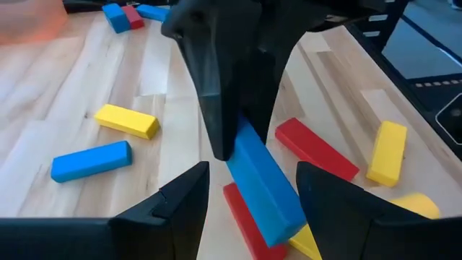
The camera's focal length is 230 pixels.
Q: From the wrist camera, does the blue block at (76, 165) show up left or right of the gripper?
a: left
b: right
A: a: left
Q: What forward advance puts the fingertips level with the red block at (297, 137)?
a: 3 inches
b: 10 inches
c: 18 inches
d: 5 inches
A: d: 5 inches
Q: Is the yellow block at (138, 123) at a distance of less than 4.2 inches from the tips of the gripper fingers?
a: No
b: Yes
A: a: No
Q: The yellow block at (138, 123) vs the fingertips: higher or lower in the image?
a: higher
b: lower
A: a: higher
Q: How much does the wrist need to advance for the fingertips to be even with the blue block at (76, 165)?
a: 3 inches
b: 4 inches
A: b: 4 inches
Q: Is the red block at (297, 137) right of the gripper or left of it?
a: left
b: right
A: b: right
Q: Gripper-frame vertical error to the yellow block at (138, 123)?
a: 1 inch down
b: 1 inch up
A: a: 1 inch down
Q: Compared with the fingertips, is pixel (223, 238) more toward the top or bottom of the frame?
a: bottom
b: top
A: a: bottom
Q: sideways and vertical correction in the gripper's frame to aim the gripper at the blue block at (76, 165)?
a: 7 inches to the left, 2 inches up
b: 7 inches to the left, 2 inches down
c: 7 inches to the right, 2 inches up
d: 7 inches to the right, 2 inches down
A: b: 7 inches to the left, 2 inches down
